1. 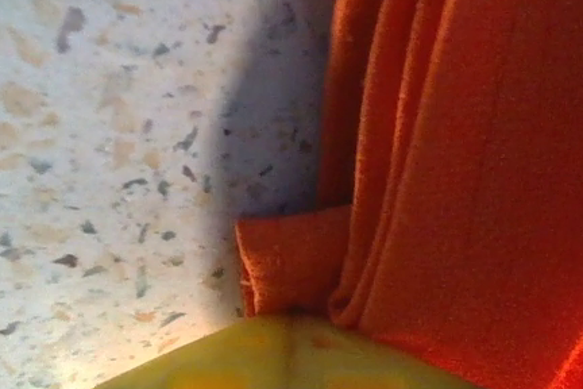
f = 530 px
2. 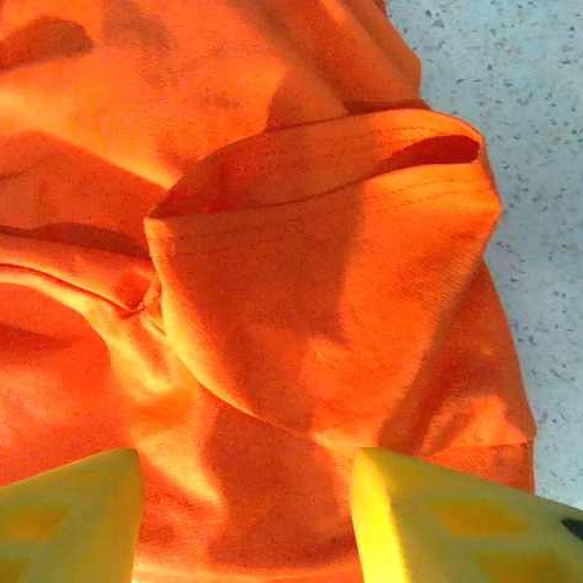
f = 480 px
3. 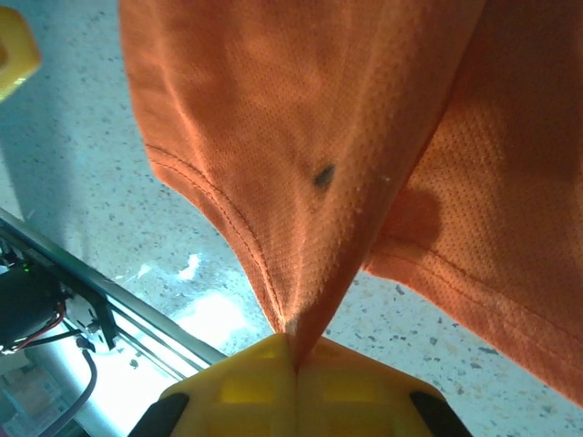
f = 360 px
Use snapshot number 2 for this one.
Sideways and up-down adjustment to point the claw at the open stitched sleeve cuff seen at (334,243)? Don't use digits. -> four centimetres right; one centimetre up
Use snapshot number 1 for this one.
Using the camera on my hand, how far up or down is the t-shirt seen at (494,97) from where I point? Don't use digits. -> five centimetres up
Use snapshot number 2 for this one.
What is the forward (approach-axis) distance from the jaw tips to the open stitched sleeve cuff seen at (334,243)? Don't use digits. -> eleven centimetres
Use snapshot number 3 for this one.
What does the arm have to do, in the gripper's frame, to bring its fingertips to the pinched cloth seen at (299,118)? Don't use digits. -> zero centimetres right; five centimetres up; five centimetres forward
